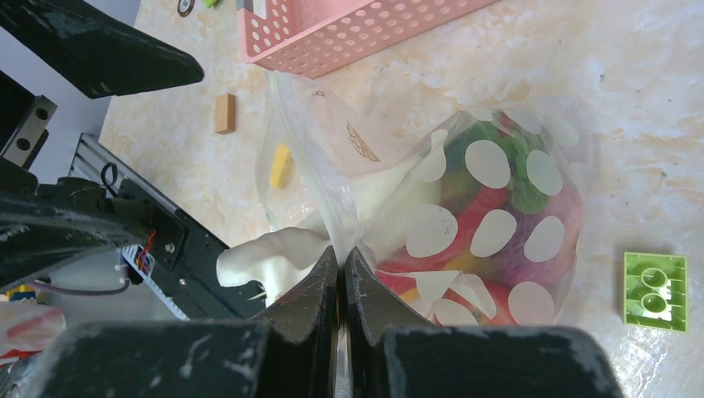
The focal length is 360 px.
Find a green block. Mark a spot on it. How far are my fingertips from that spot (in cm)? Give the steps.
Where the fingertips would meet: pixel (342, 251), depth ~ 14.9 cm
Green block: pixel (656, 290), depth ~ 22.9 cm
Forward = object depth - fingertip depth = 22.9 - 14.9 = 8.0 cm
Right of the fingertips ~ 20.1 cm
Down from the fingertips ~ 3.7 cm
Total distance = sqrt(forward**2 + right**2 + down**2) = sqrt(8.0**2 + 20.1**2 + 3.7**2) = 21.9 cm
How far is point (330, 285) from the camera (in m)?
0.100
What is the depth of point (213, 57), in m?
0.515
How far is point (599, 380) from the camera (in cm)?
3.1
